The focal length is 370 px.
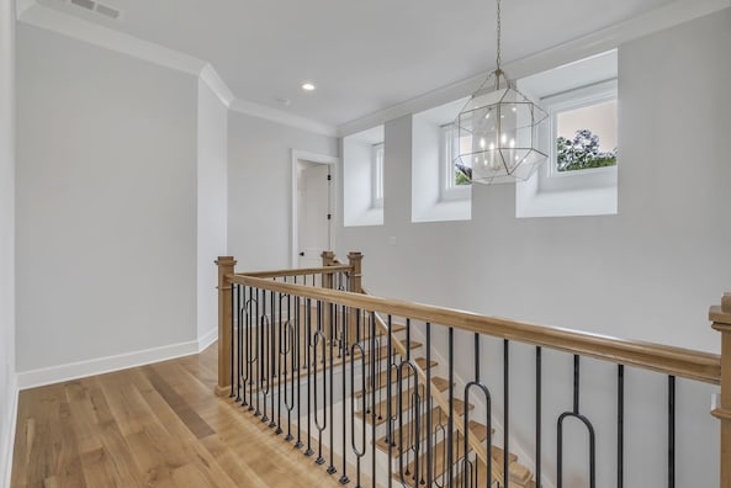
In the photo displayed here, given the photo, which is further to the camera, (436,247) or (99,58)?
(436,247)

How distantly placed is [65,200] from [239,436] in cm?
225

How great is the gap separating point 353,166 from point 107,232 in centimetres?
325

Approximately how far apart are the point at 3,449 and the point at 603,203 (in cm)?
410

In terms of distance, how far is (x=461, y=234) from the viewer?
3.93 meters

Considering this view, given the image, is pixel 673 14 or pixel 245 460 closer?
pixel 245 460

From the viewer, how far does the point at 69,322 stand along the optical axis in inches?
116

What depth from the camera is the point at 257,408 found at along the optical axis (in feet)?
8.00

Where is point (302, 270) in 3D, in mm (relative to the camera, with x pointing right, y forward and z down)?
(-516, 3089, 218)

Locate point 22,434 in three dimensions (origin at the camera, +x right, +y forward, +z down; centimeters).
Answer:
(-189, 212, 105)

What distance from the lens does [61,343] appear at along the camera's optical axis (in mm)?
2899

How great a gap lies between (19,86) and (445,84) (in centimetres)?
355

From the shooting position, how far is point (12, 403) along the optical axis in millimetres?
2352

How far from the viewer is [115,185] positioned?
3.13 metres

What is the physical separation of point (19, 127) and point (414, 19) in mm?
2927

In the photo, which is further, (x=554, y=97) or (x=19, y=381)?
(x=554, y=97)

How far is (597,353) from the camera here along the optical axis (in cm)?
92

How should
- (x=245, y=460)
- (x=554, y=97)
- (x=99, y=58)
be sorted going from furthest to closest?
(x=554, y=97) → (x=99, y=58) → (x=245, y=460)

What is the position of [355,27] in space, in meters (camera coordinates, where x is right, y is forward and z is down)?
(-0.07, 2.89, -1.68)

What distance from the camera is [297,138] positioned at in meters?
5.06

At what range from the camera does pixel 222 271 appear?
2638mm

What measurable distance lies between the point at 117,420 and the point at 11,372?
83 cm

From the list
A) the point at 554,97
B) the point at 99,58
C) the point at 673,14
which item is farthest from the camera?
the point at 554,97
